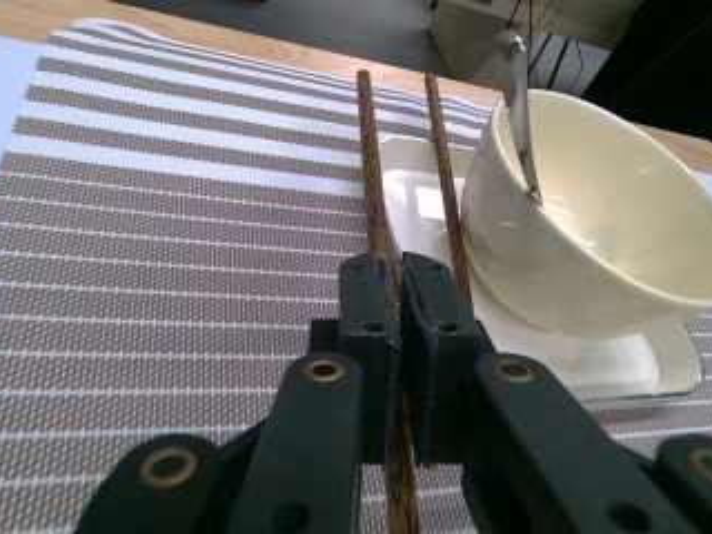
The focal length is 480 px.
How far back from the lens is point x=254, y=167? 23.1 cm
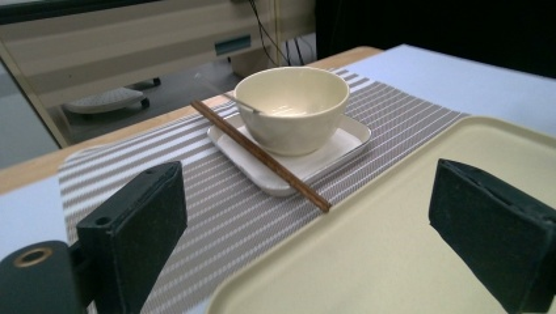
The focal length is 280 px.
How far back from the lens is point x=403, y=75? 47.9 cm
